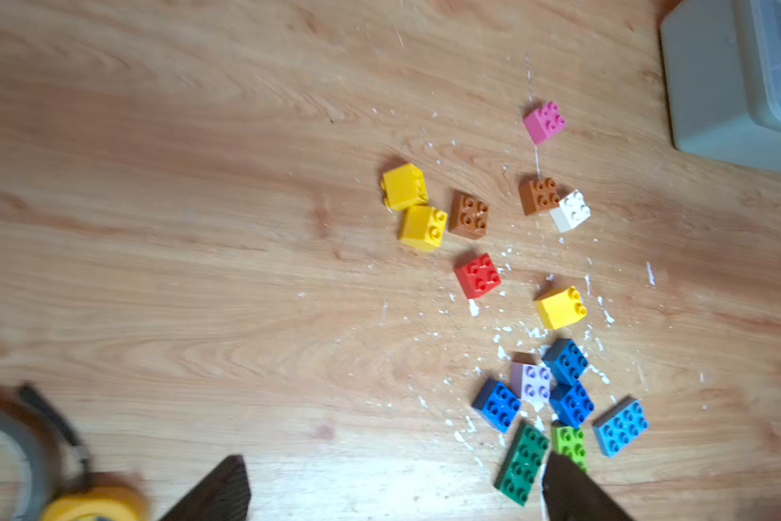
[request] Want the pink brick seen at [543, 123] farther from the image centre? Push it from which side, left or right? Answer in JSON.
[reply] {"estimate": "left"}
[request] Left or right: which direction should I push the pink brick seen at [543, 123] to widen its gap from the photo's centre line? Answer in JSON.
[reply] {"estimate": "right"}
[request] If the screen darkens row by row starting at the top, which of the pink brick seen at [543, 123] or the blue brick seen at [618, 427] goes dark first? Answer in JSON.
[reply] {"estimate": "the pink brick"}
